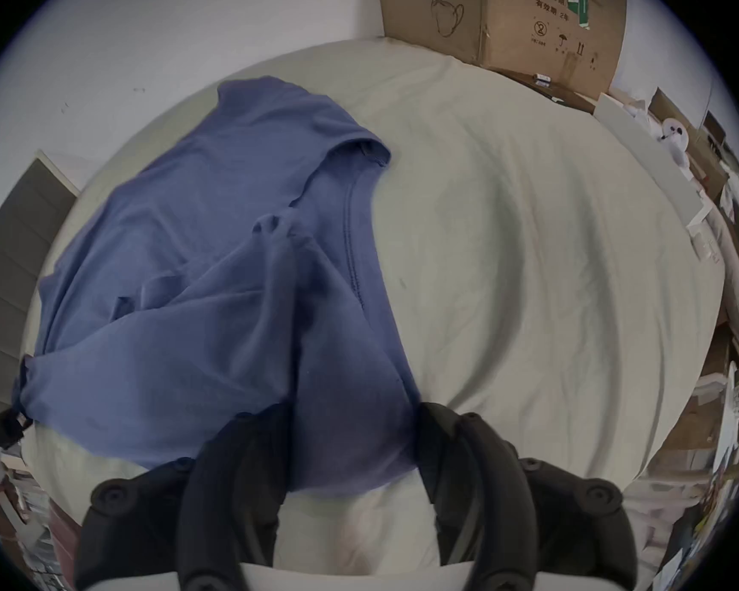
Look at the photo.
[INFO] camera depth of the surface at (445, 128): 17 cm
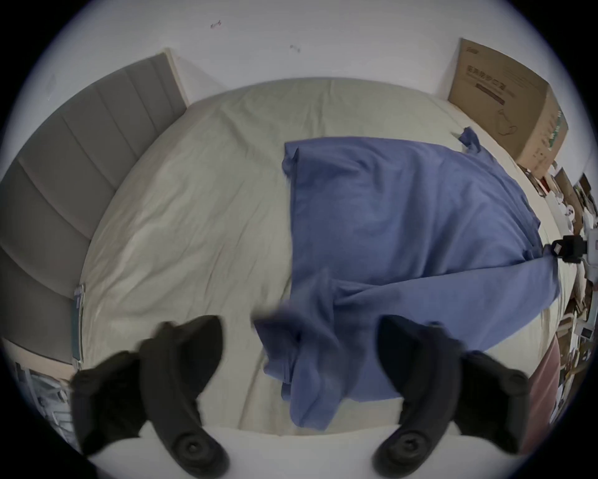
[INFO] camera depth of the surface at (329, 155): 22 cm
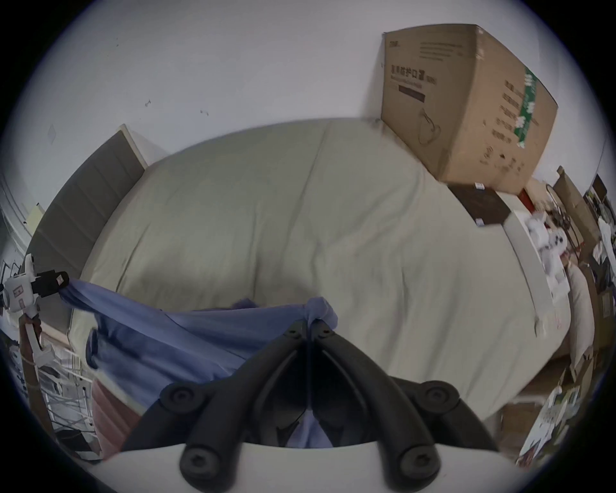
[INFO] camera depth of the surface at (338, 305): 27 cm
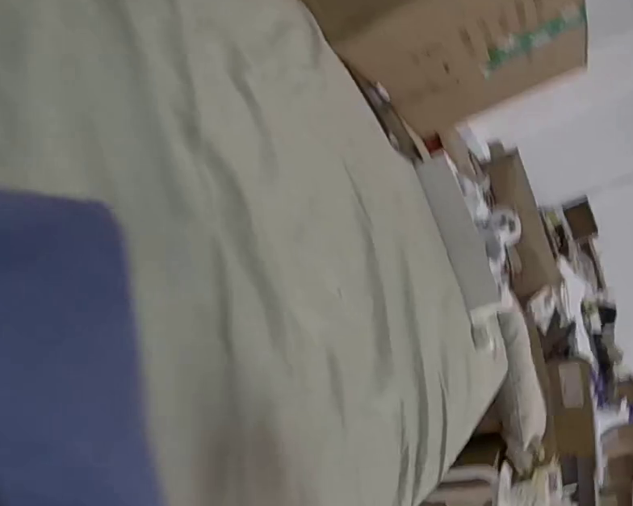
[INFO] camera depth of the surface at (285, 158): 34 cm
